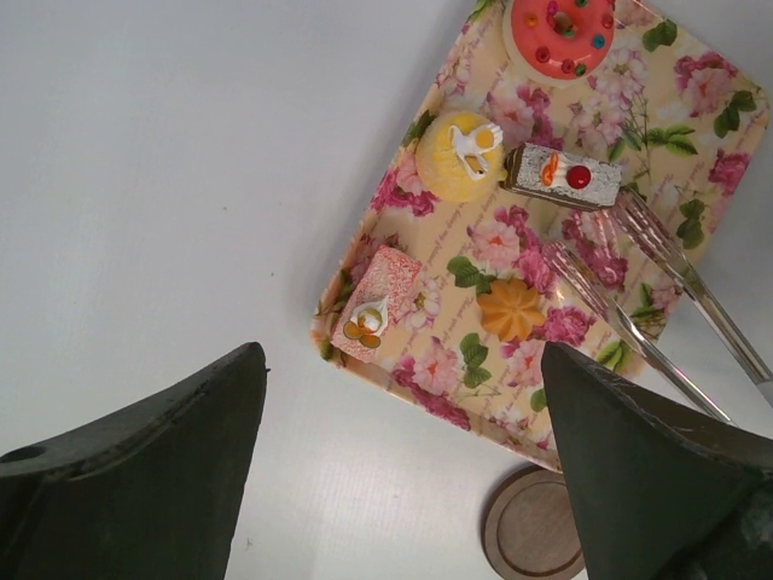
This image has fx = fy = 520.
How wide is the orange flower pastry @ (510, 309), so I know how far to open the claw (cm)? My estimate is 3.9 centimeters.
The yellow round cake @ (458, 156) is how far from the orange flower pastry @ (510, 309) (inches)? About 4.2 inches apart.
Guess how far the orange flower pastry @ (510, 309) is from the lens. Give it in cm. 34.0 centimeters from the camera.
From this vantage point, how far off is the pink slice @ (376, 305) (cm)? It's 29.2 centimeters away.
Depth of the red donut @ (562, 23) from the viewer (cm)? Approximately 30.7 centimeters.
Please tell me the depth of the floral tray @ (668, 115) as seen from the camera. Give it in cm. It's 35.1 centimeters away.
